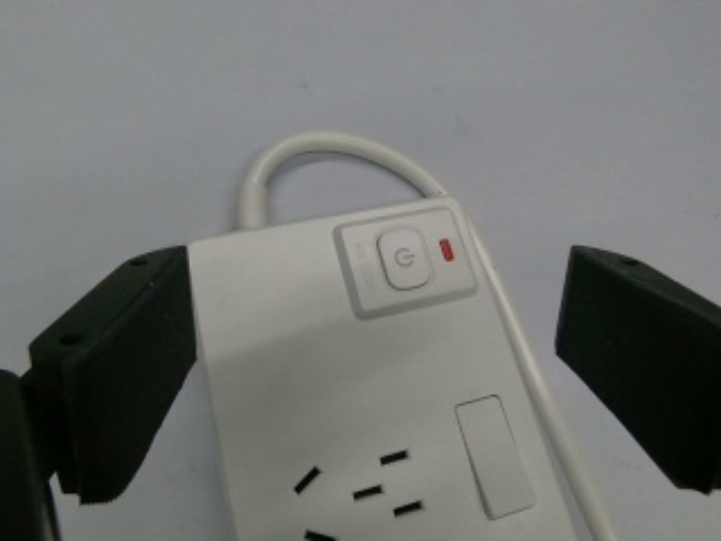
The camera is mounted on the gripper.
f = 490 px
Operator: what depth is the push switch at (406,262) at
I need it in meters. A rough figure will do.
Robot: Looks like 0.14 m.
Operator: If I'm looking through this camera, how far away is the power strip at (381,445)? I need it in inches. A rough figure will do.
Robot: About 5 in from the camera.
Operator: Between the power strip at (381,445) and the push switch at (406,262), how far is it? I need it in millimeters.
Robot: About 51 mm.
